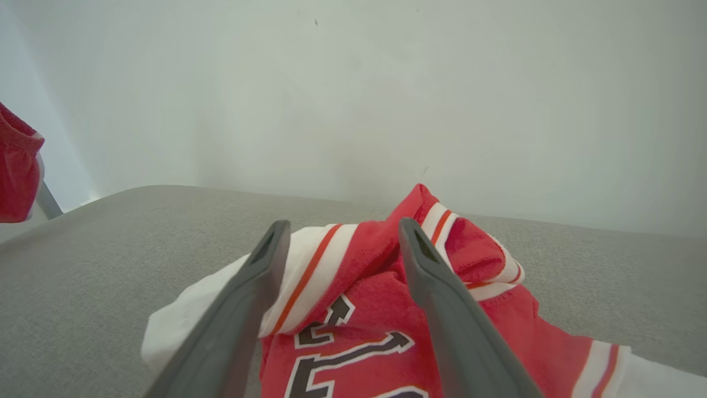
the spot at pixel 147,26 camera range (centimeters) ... 54.3
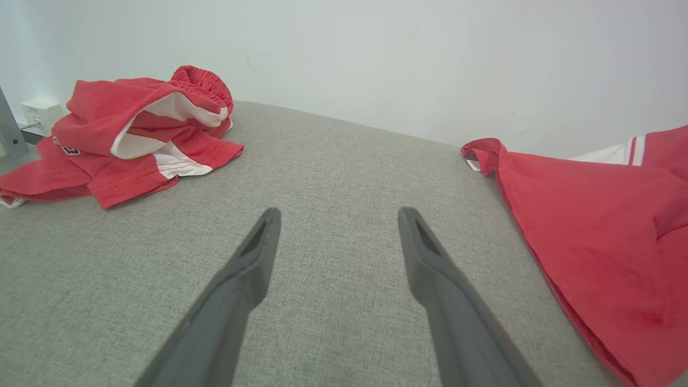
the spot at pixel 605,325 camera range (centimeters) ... 20.4
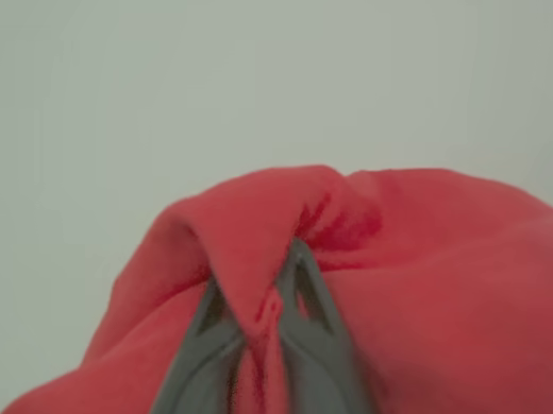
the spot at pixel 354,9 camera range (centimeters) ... 41.0
